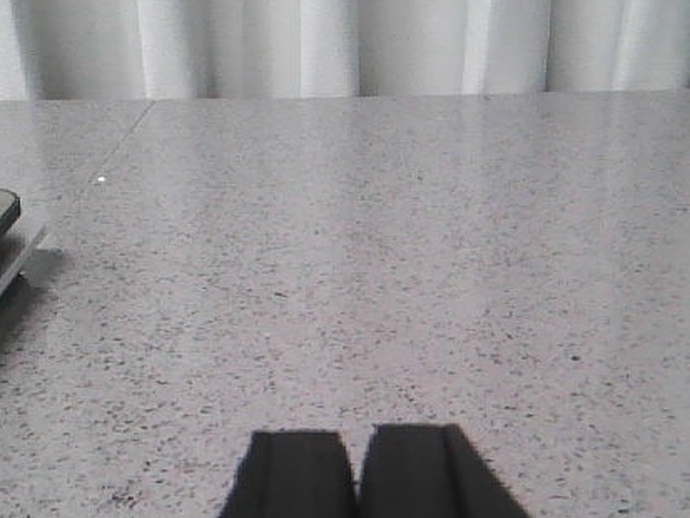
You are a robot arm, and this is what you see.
(1) Would you say the point at <9, 218> lies more than 68 centimetres from where the camera is?
Solution: No
(2) The point at <612, 181> or the point at <159, 121>, which one's closer?
Solution: The point at <612, 181>
(3) Let me know whether the point at <373, 346> is farther from the camera than 80 centimetres.
Solution: No
(4) Distance from camera to the point at <420, 473>: does it exceed 6.5 centimetres?
Solution: Yes
